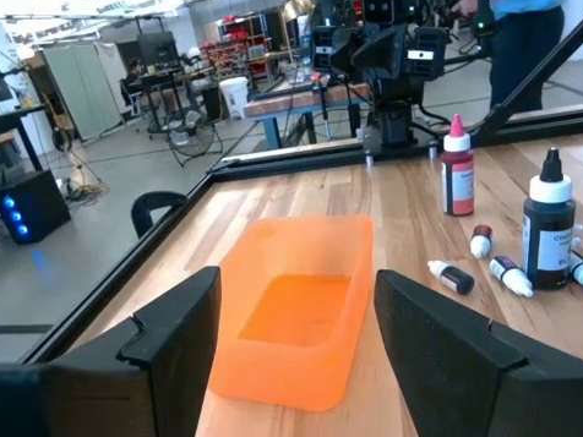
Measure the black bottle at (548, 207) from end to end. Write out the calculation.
Actual span ≈ 11.6 cm
Endpoints: (548, 149), (548, 288)
Apparent span = 288 − 149 = 139 px
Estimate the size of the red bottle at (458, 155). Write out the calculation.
Actual span ≈ 12.0 cm
Endpoints: (458, 114), (458, 216)
Apparent span = 216 − 114 = 102 px
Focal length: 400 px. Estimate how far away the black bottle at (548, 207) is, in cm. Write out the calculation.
Depth = focal length × actual span ÷ apparent span = 400 × 11.6 ÷ 139 = 33.4 cm
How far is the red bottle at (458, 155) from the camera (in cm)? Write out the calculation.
Depth = focal length × actual span ÷ apparent span = 400 × 12.0 ÷ 102 = 47.1 cm
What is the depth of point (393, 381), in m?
0.29
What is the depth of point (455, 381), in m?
0.07
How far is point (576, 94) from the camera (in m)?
2.72
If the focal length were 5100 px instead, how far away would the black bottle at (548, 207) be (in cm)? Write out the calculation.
Depth = focal length × actual span ÷ apparent span = 5100 × 11.6 ÷ 139 = 425.6 cm
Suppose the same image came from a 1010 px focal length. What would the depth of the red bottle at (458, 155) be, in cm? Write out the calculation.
Depth = focal length × actual span ÷ apparent span = 1010 × 12.0 ÷ 102 = 118.8 cm
